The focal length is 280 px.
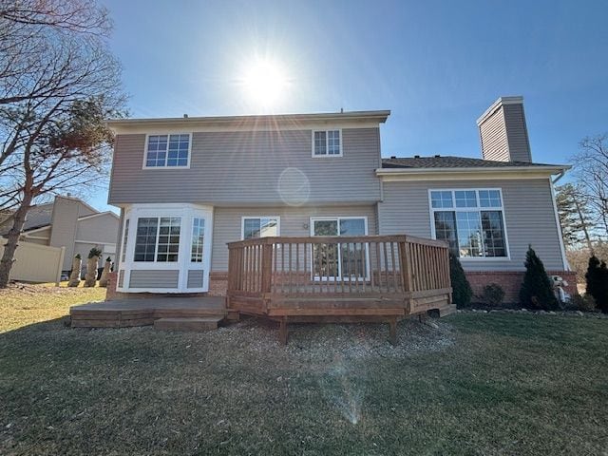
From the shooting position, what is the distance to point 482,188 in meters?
8.99

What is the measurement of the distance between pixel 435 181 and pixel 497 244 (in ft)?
8.96

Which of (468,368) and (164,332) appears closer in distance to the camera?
(468,368)

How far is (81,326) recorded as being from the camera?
19.2 feet

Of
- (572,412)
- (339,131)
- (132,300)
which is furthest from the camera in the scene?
(339,131)

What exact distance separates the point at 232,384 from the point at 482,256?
841cm

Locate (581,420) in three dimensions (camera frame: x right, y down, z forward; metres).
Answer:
(2.88, 1.99, 2.86)

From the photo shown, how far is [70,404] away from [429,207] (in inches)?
369

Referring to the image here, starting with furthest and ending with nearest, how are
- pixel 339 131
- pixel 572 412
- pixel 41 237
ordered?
pixel 41 237 → pixel 339 131 → pixel 572 412

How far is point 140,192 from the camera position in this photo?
29.7 feet

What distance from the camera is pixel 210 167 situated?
9.18m

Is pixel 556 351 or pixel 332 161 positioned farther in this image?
pixel 332 161

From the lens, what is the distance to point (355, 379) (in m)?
3.76

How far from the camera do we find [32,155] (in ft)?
37.2

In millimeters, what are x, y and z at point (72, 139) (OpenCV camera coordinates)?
(-9399, -3609, 11203)

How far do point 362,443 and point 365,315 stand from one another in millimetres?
2396

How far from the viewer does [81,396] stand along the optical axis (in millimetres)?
3283

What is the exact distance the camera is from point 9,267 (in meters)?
10.8

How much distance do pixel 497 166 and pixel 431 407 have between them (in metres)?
8.48

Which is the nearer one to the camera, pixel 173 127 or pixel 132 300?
pixel 132 300

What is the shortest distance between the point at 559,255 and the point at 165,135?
13235 millimetres

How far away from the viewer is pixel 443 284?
5.93 meters

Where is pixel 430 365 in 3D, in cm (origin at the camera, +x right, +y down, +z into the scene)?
(193, 209, 420)
